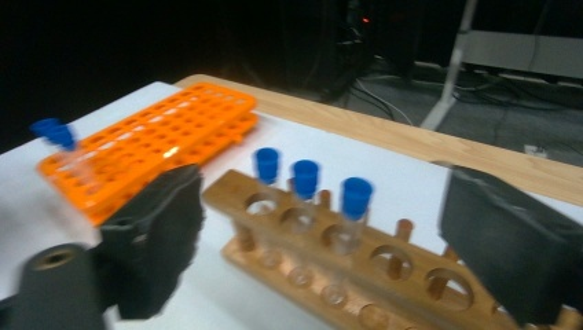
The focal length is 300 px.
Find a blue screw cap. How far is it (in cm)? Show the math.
Pixel: (266, 154)
Edge pixels: (266, 147), (266, 183)
Span in the image = 183 - 147 = 36 px
Real span: about 2.2 cm
Depth = focal length * real span / span in the image = 300 * 2.2 / 36 = 18.3 cm
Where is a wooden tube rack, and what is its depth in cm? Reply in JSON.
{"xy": [411, 289], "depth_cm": 14.9}
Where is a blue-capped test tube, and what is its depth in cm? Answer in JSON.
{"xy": [356, 189], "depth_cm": 15.2}
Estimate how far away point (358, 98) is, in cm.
177.5
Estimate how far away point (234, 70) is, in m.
1.607
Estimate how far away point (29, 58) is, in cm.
88.4
